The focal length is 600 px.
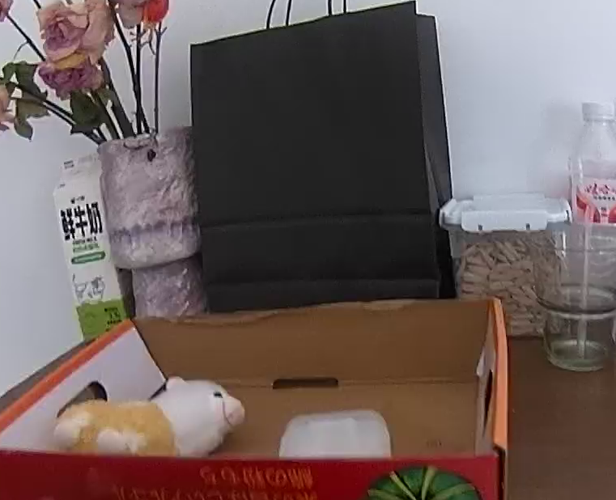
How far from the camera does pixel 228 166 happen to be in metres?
0.62

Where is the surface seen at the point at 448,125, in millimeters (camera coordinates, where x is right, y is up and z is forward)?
(145, 139, 635)

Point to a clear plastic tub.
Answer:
(337, 434)

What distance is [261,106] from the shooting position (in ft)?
1.96

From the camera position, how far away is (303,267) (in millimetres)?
608

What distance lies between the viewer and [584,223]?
53.9 centimetres

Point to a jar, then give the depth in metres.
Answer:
(502, 260), 0.532 metres

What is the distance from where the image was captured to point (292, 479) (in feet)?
0.88

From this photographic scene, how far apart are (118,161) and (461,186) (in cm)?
37.8

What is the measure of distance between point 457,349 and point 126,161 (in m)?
0.41

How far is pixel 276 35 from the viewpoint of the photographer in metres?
0.58

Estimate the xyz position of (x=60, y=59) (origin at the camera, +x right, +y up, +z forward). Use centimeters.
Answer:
(-25.1, 19.8, 54.8)

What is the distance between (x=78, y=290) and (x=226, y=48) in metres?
0.35

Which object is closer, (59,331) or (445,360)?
(445,360)

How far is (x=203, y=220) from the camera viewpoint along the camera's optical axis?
643 mm

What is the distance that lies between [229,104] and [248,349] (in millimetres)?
255

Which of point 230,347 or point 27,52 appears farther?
point 27,52

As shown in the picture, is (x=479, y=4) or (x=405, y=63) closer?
(x=405, y=63)

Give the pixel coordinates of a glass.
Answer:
(584, 307)

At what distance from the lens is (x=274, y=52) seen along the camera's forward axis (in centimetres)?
58.4
